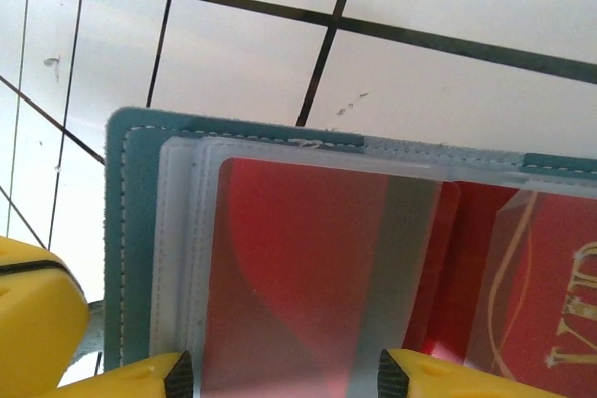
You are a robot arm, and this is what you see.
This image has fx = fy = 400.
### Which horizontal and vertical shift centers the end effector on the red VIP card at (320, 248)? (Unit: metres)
right: 0.007 / up: 0.030

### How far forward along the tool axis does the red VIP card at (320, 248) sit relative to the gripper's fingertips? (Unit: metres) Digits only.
0.005

